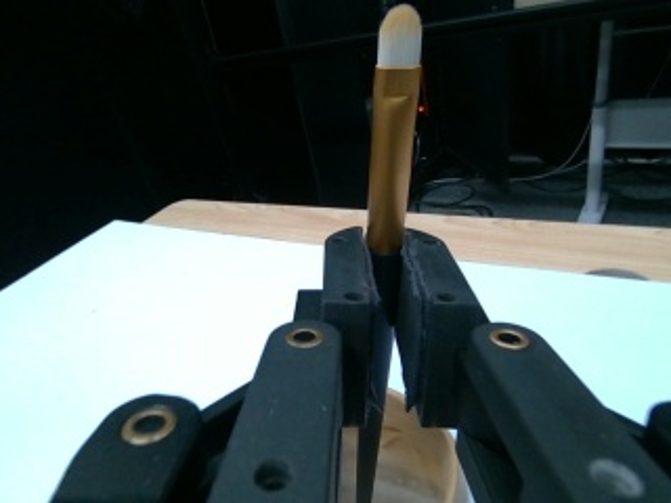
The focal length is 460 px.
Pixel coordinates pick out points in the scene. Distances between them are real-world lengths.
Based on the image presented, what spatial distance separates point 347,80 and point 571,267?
124.5 centimetres

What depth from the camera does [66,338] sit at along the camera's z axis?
1.235ft

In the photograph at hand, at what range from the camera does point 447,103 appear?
1.79 metres

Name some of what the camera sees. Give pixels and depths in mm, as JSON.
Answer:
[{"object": "cup", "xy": [401, 464], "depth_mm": 170}]

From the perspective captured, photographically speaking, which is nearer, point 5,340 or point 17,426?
point 17,426

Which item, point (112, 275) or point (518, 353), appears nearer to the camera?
point (518, 353)

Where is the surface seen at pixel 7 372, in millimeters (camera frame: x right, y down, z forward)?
(-255, 94, 355)

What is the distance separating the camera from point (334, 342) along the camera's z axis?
0.07 meters

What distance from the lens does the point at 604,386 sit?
0.22 m

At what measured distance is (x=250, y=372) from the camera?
0.960ft

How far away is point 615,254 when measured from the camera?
1.058 ft

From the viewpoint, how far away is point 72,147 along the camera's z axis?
1170 mm

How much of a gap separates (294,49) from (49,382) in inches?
41.48

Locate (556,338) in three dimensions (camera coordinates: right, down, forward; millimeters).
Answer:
(125, 49, 255)

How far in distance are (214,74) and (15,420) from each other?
4.095ft

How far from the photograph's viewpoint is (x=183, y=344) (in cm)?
33.3

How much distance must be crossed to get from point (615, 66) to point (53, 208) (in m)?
1.60

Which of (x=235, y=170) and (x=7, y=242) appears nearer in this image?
(x=7, y=242)
